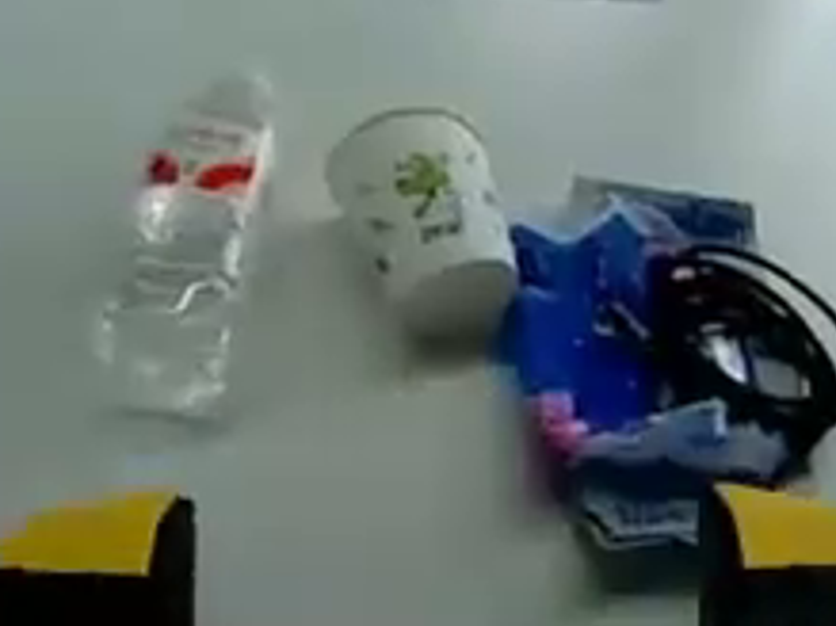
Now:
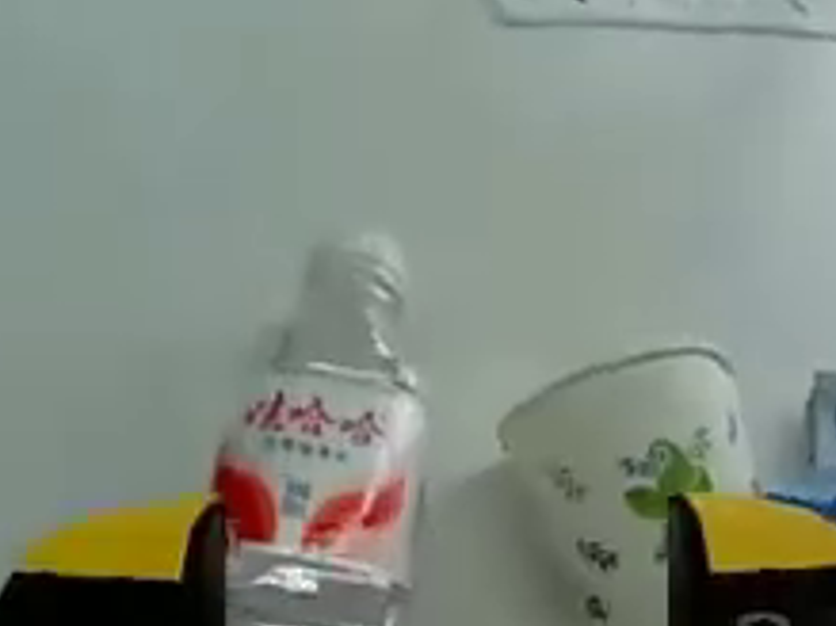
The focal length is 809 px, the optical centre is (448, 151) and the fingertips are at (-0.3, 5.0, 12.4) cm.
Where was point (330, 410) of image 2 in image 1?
[215, 130]
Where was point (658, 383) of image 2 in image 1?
[418, 128]
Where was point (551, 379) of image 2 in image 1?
[353, 128]
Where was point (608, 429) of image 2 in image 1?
[387, 151]
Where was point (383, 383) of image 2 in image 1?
[250, 125]
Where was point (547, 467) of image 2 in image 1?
[355, 188]
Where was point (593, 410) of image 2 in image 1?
[378, 143]
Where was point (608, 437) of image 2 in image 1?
[387, 155]
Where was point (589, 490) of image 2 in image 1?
[376, 188]
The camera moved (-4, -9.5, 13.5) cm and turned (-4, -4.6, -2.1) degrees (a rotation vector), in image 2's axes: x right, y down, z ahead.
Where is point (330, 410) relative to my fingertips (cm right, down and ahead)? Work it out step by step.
Same point in image 1: (215, 130)
Lens distortion: small
With the camera's turn undone = (215, 130) rotated by (4, 4.6, 2.1) degrees = (285, 67)
Disparity in y = 67 - 410 = -343 px
Pixels from centre = 67 - 151 = -84 px
Depth = (focal length · move down - pixels from centre · move ahead) / disparity = (809 · (-9.5) - (-84) · 13.5) / (-343) = (-7685.5 - (-1134)) / (-343) = -6551.5 / (-343) = 19.1 cm
Right of the camera ≈ -2.9 cm
Down from the camera ≈ 6.4 cm
Offset = (right, down, depth) - fingertips = (-2.9, 6.4, 19.1) - (-0.3, 5.0, 12.4) = (-2.6, 1.4, 6.7) cm
Between the fingers? no
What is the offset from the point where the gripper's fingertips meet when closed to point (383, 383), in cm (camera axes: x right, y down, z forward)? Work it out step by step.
Same point in image 1: (250, 125)
Lens distortion: small
With the camera's turn undone = (250, 125) rotated by (4, 4.6, 2.1) degrees = (319, 63)
Disparity in y = 63 - 383 = -320 px
Pixels from centre = 63 - 151 = -88 px
Depth = (focal length · move down - pixels from centre · move ahead) / disparity = (809 · (-9.5) - (-88) · 13.5) / (-320) = (-7685.5 - (-1188)) / (-320) = -6497.5 / (-320) = 20.3 cm
Right of the camera ≈ -1.7 cm
Down from the camera ≈ 6.0 cm
Offset = (right, down, depth) - fingertips = (-1.7, 6.0, 20.3) - (-0.3, 5.0, 12.4) = (-1.4, 1.0, 7.9) cm
Between the fingers? no
